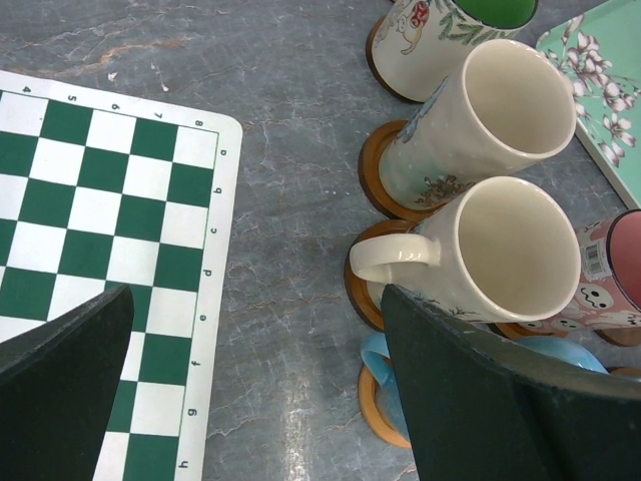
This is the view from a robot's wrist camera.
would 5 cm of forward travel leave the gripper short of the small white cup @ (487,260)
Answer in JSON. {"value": true}
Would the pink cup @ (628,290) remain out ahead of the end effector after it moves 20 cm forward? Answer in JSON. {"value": false}
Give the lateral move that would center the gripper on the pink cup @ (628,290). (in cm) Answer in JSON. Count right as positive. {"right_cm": 27.4}
